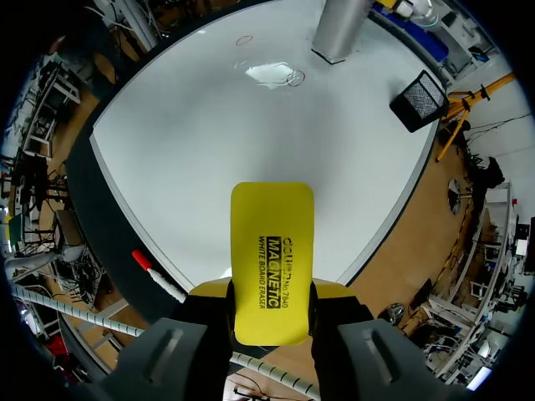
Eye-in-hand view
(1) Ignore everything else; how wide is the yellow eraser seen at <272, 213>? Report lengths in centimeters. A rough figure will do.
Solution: About 4 centimeters across.
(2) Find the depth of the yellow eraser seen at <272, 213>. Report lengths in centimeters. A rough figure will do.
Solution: It's roughly 10 centimeters from the lens.
